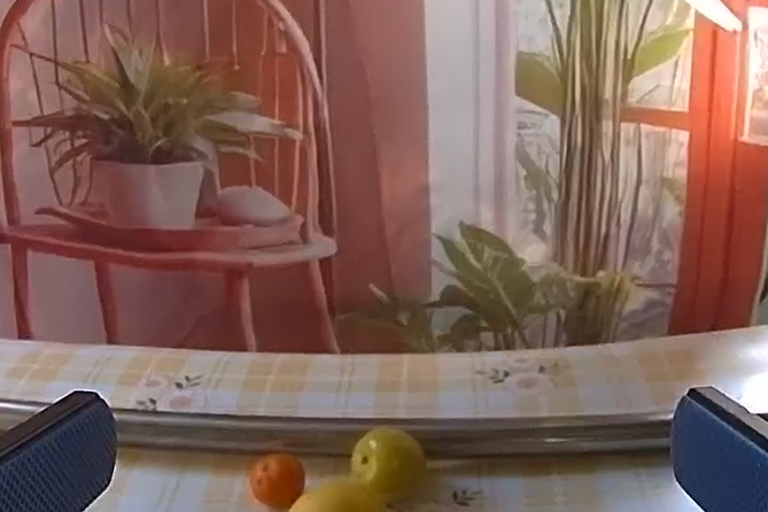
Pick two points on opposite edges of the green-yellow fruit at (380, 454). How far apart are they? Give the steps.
Actual span ≈ 4.6 cm
Opposite edges: (360, 439), (419, 484)
Span in pixels = √((419 − 360)² + (484 − 439)²) = 74 px
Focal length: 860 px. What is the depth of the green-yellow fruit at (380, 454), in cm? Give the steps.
Depth = focal length × actual span / span in pixels = 860 × 4.6 / 74 = 53.5 cm
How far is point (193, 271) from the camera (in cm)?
101.6
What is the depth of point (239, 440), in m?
0.568
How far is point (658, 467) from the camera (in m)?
0.539
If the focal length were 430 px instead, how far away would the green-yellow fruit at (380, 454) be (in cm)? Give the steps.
Depth = focal length × actual span / span in pixels = 430 × 4.6 / 74 = 26.7 cm
